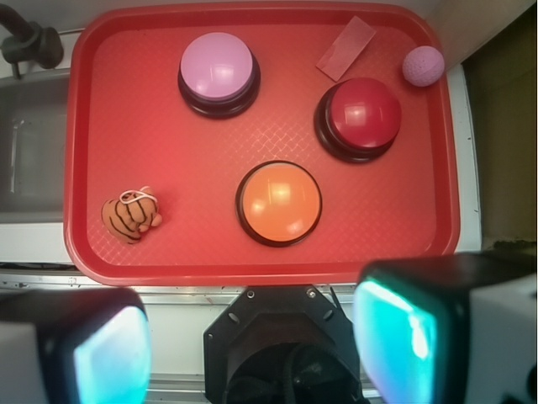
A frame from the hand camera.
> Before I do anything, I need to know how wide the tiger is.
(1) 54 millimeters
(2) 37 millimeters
1
